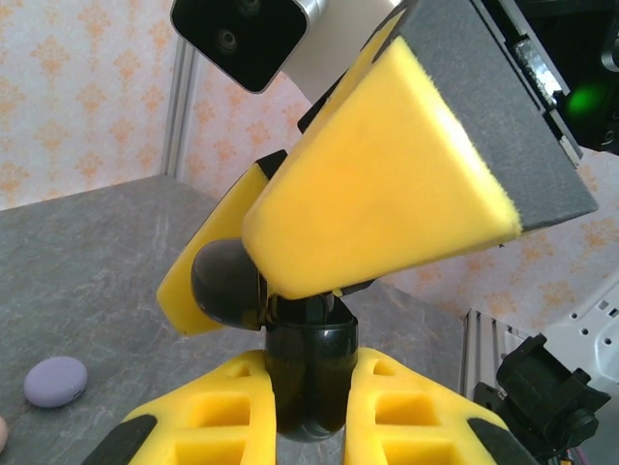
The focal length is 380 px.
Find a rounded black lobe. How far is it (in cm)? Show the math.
Position in the image: (224, 283)
Opposite edges: (228, 239), (228, 325)
Apparent size = 325 - 239 = 86 px
Physical size: about 1.8 cm
Depth = focal length * physical size / apparent size = 380 * 1.8 / 86 = 8.0 cm
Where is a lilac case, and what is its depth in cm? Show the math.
Position in the image: (54, 381)
Opposite edges: (55, 356), (55, 407)
Apparent size = 407 - 356 = 51 px
Physical size: about 4.7 cm
Depth = focal length * physical size / apparent size = 380 * 4.7 / 51 = 35.0 cm
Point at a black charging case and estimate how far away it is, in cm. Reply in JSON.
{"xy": [307, 388], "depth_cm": 7.5}
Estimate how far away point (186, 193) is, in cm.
81.3
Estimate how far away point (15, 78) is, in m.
0.545
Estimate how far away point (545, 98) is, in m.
0.092
